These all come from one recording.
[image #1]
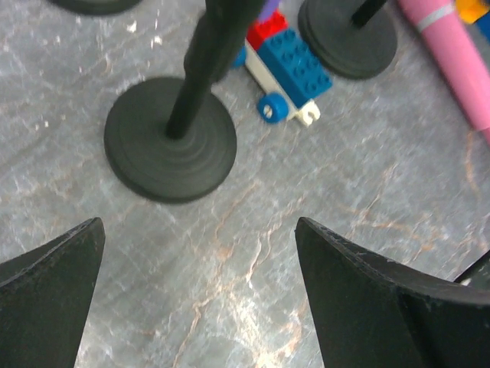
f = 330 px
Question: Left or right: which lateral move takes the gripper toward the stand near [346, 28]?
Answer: Right

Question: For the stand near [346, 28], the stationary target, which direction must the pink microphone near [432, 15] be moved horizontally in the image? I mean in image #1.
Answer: Left

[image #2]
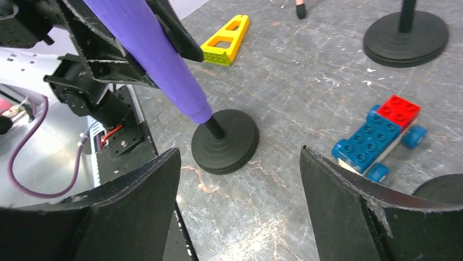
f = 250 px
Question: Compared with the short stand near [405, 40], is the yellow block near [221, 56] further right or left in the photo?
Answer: Left

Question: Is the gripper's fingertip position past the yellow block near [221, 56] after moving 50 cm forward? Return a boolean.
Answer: True

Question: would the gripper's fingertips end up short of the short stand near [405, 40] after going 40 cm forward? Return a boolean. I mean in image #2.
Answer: False

